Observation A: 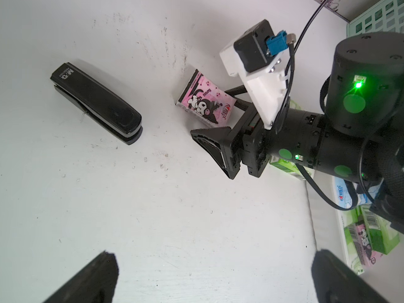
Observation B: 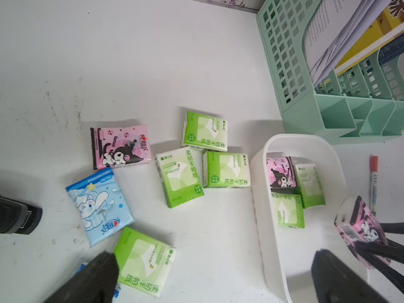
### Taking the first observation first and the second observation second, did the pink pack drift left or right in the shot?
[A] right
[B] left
B

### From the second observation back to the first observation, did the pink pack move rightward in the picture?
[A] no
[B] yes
B

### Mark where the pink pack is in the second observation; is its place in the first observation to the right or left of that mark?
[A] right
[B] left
A

